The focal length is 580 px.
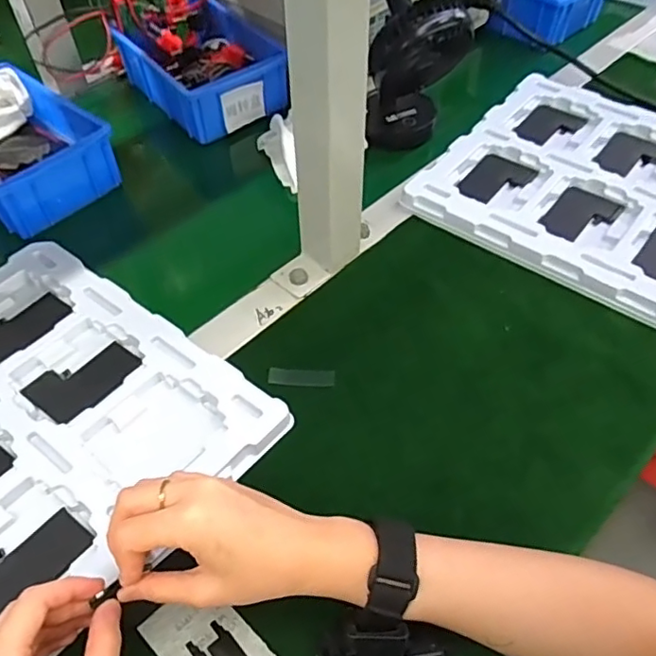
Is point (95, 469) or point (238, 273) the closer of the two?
point (95, 469)

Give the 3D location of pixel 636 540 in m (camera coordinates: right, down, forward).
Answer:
(0.637, 0.440, 1.133)

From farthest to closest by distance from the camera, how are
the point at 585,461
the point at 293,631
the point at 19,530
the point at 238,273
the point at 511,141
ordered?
the point at 238,273, the point at 511,141, the point at 585,461, the point at 19,530, the point at 293,631

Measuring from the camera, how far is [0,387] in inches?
17.43

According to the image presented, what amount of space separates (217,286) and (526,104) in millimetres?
572

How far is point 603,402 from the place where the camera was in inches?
17.41

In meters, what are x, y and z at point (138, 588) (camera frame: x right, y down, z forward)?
(-0.104, 0.143, 0.297)

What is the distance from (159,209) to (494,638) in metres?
0.810

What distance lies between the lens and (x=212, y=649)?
0.326 meters

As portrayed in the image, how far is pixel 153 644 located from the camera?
0.328 metres

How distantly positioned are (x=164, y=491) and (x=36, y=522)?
147 mm

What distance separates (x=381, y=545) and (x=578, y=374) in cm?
24.5

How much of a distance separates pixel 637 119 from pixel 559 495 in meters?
0.463

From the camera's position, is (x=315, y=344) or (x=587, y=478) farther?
(x=315, y=344)

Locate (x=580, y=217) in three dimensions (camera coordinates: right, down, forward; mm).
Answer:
(237, -99, 561)

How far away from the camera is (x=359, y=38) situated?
415 mm

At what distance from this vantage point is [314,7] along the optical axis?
38.7cm

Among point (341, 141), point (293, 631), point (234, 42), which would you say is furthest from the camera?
point (234, 42)

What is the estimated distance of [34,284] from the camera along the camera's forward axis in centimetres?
52.8

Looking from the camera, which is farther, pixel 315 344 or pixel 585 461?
pixel 315 344

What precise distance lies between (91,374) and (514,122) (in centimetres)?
51.4

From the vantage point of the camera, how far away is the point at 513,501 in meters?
0.379

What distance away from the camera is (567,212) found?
0.567 m
